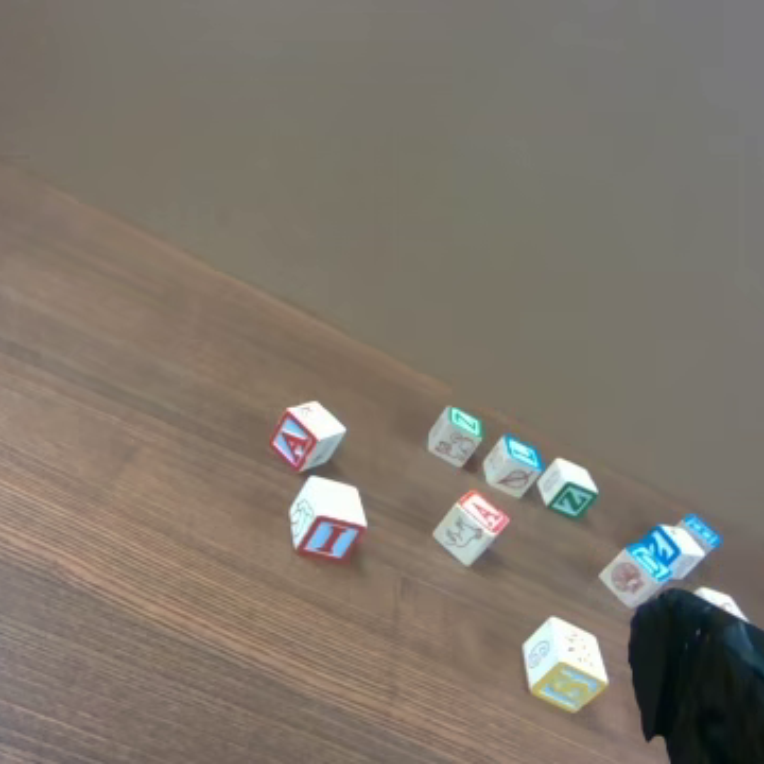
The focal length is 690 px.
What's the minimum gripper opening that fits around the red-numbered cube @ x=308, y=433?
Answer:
3.9cm wide.
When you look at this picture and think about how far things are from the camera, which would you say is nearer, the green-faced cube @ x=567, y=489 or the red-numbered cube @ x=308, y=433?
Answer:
The closer one is the red-numbered cube.
